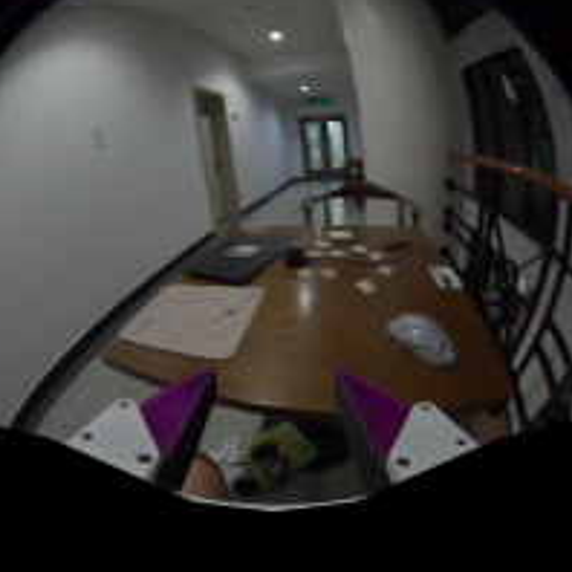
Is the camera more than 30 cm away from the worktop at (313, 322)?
yes
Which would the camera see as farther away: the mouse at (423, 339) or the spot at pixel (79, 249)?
spot at pixel (79, 249)
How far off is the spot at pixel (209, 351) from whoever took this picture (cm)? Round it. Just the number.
39
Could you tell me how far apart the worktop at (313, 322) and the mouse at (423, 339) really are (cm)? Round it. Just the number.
19
